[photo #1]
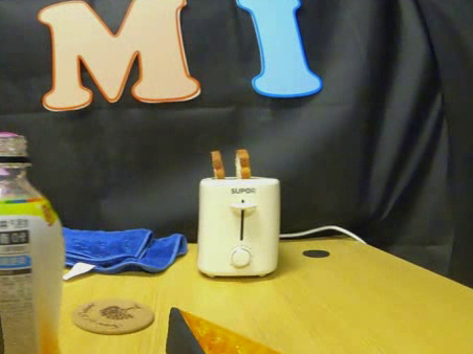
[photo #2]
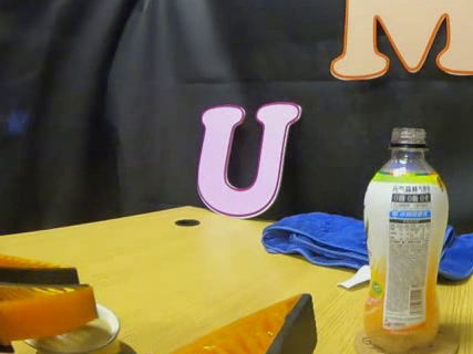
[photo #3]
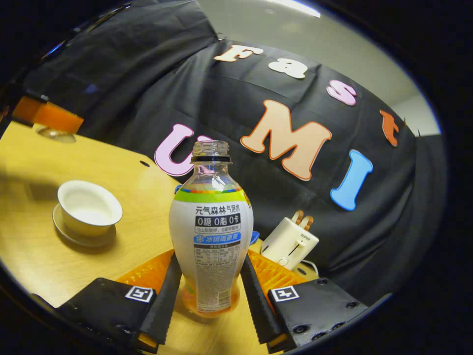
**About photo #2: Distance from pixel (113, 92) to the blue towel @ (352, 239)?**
0.874m

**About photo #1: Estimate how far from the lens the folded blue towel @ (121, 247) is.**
0.627m

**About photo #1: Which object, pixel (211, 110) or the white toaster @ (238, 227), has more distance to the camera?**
Pixel (211, 110)

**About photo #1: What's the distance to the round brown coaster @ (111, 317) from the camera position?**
0.352m

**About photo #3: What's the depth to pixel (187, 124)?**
0.822m

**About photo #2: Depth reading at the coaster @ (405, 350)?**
0.251m

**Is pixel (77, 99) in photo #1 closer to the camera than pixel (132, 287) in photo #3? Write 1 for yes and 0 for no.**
0

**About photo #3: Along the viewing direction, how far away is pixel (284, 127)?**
0.721m

